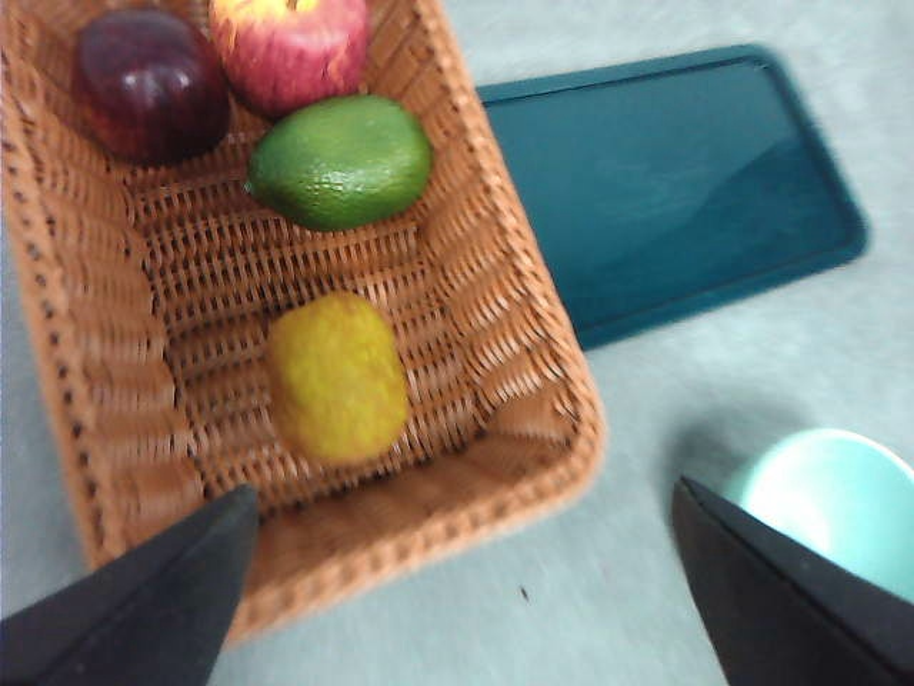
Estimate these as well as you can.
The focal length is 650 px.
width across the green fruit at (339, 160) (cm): 6
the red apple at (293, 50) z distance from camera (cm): 27
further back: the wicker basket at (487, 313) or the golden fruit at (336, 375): wicker basket
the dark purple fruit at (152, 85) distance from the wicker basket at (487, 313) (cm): 17
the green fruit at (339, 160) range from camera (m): 0.28
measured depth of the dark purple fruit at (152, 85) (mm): 260
